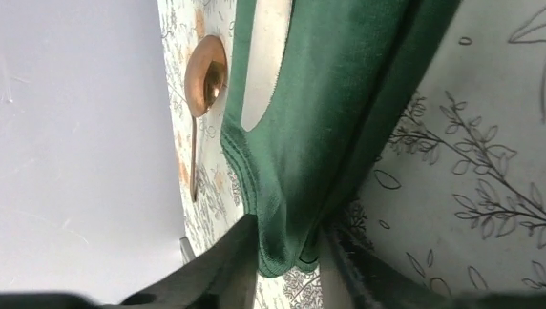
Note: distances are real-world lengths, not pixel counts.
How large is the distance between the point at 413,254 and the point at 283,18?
0.260ft

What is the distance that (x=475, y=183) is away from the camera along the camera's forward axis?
0.084m

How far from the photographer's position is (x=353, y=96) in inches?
3.75

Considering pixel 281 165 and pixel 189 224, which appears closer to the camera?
pixel 281 165

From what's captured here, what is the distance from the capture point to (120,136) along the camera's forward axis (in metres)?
0.482

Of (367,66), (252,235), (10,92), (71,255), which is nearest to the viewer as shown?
(367,66)

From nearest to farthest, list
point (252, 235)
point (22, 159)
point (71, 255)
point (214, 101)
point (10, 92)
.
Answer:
point (252, 235) → point (214, 101) → point (10, 92) → point (22, 159) → point (71, 255)

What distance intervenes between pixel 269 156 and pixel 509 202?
0.091m

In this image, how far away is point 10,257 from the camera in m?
0.485

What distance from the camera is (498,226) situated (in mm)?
81

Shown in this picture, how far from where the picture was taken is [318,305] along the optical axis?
0.172m

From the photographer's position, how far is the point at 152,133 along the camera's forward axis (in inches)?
19.53

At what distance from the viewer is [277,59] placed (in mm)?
138

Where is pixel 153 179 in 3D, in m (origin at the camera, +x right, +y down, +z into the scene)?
(-0.149, 0.032, 0.521)

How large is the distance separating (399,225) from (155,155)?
0.437m

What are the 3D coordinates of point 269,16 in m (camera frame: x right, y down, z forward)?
(-0.001, -0.044, 0.135)

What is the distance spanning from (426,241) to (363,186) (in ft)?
0.092

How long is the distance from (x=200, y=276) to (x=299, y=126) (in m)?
0.049

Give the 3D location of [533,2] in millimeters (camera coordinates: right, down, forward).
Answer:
(43, -25, 67)

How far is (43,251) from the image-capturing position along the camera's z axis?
1.640 ft

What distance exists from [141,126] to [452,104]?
17.45 inches

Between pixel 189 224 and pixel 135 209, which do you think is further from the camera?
pixel 135 209

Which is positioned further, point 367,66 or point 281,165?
point 281,165
